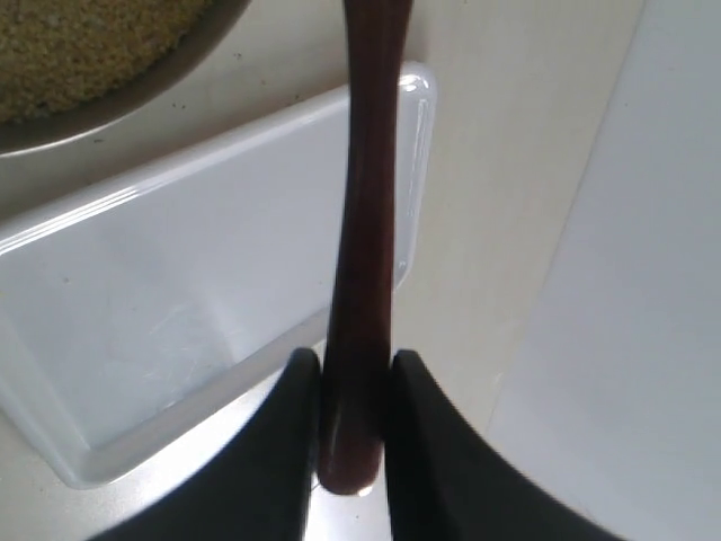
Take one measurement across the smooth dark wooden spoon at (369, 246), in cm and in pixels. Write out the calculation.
Actual span ≈ 1.1 cm
Edge pixels: (340, 245), (393, 248)
Span in pixels = sqrt((393 - 340)^2 + (248 - 245)^2) = 53 px
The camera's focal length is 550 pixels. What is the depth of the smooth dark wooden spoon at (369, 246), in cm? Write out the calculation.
Depth = focal length * actual span / span in pixels = 550 * 1.1 / 53 = 11.4 cm
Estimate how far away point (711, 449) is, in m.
0.619
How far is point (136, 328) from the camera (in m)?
0.283
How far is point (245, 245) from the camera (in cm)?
30.2
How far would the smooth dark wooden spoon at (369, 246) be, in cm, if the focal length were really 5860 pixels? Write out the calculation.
Depth = focal length * actual span / span in pixels = 5860 * 1.1 / 53 = 121.6 cm
